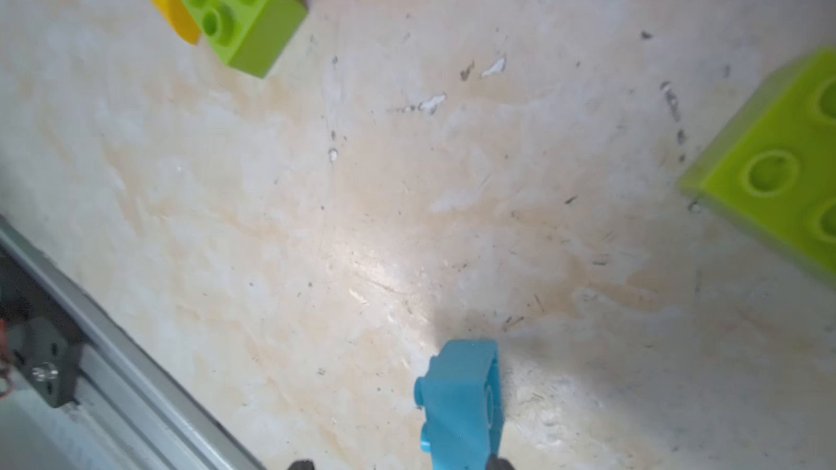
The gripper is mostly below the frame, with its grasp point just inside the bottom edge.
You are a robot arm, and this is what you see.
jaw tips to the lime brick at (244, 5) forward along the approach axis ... 8 centimetres
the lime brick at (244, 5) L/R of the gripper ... left
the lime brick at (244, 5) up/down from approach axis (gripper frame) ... 11 centimetres up
